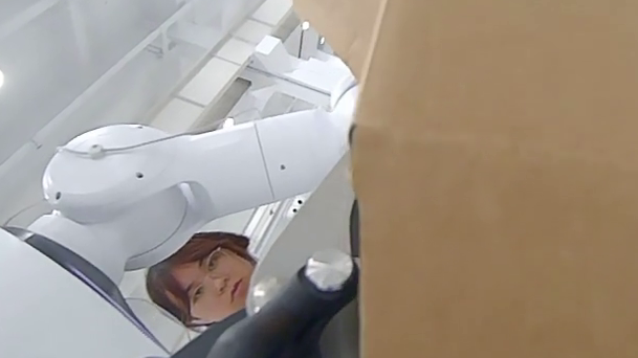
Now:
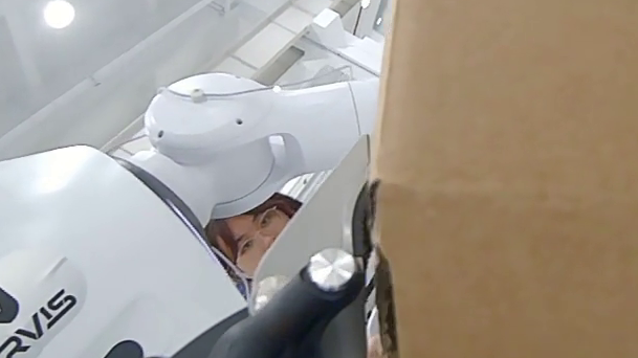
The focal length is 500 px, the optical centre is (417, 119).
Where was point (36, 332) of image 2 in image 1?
out of view
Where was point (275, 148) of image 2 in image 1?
[186, 195]
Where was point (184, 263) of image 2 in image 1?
[87, 324]
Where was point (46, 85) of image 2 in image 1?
out of view
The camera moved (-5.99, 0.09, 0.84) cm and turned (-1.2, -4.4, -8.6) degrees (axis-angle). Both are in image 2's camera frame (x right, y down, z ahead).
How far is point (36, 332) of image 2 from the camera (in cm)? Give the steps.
Same point in image 1: out of view, so can't triangulate
Depth ≈ 26.6 cm
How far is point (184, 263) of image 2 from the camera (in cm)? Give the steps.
Same point in image 1: (87, 324)
Lens distortion: too large to triangulate
Depth ≈ 35.6 cm
